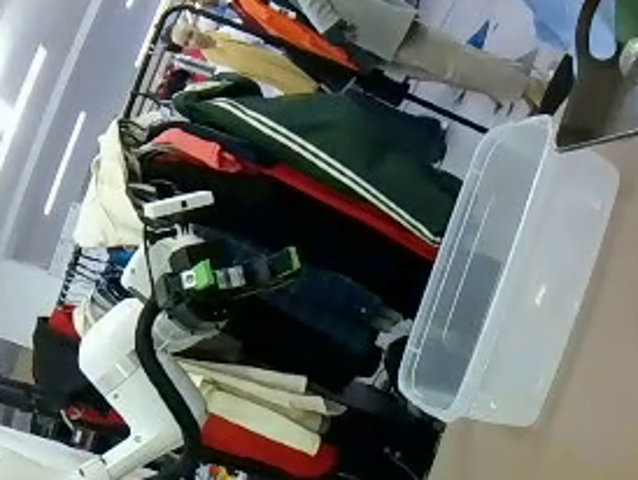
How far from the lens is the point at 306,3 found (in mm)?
3276

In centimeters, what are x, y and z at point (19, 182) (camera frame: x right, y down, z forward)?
(-238.4, -50.4, 643.7)

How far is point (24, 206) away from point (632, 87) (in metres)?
6.745

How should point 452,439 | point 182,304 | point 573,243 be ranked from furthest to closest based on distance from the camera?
point 452,439 > point 182,304 > point 573,243

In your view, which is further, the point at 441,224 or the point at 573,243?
the point at 441,224

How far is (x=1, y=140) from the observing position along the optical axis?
5311 millimetres

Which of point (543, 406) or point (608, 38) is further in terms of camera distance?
point (543, 406)

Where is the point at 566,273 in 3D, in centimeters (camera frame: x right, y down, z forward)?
(24.8, 3.0, 81.5)

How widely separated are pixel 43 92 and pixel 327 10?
356.1 centimetres

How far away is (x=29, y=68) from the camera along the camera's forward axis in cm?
526.9

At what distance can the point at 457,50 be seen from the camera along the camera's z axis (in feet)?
11.311

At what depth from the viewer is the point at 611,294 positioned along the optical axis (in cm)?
78.1

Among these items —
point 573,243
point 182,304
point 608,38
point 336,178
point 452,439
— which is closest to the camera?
point 608,38

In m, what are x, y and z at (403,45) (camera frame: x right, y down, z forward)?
(0.339, -0.803, 3.377)

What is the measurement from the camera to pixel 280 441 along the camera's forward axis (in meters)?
2.050

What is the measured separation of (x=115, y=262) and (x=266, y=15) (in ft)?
5.571

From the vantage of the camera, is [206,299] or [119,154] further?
[119,154]

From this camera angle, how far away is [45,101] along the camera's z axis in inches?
249.21

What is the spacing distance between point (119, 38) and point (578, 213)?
702.5 cm

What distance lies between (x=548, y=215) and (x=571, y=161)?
0.061 m

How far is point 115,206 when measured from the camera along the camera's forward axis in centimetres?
198.8

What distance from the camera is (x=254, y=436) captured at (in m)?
2.085

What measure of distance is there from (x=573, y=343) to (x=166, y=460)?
48.5cm
